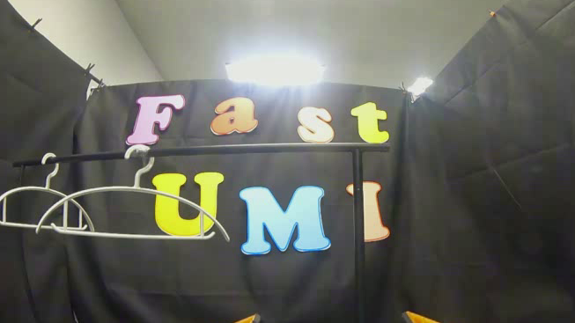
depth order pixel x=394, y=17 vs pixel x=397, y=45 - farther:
pixel x=397, y=45
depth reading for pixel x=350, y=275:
106 cm
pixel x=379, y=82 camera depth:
342 cm
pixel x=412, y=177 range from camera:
125 cm
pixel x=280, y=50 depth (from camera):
286 cm
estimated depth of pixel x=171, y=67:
307 cm
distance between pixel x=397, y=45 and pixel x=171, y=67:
257 cm
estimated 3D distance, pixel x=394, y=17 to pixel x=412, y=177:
185 cm
